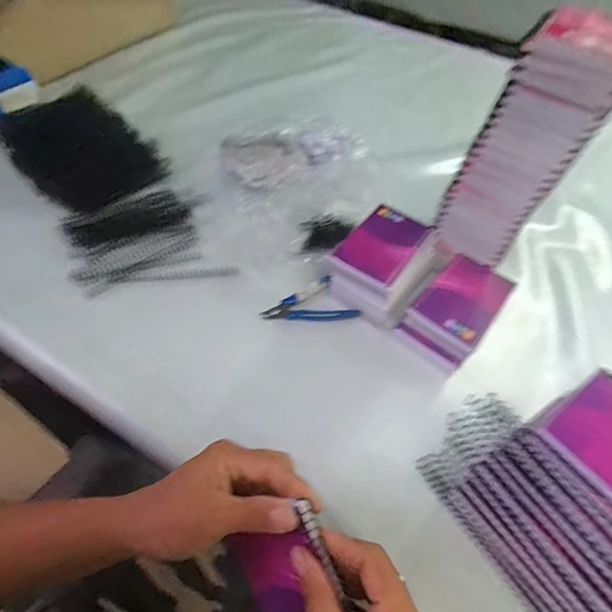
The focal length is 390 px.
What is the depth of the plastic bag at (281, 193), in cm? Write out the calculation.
Edge pixels: (213, 194), (367, 194)
Real size across the line of sight ≈ 22.4 cm
Size in the image = 367 − 213 = 154 px
Distance from the camera = focal length × real size ÷ size in the image = 390 × 22.4 ÷ 154 = 56.7 cm
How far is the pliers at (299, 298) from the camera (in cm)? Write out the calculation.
Edge pixels: (259, 315), (331, 275)
Real size across the line of sight ≈ 10.2 cm
Size in the image = √((331 − 259)² + (315 − 275)²) = 82 px
Distance from the camera = focal length × real size ÷ size in the image = 390 × 10.2 ÷ 82 = 48.5 cm
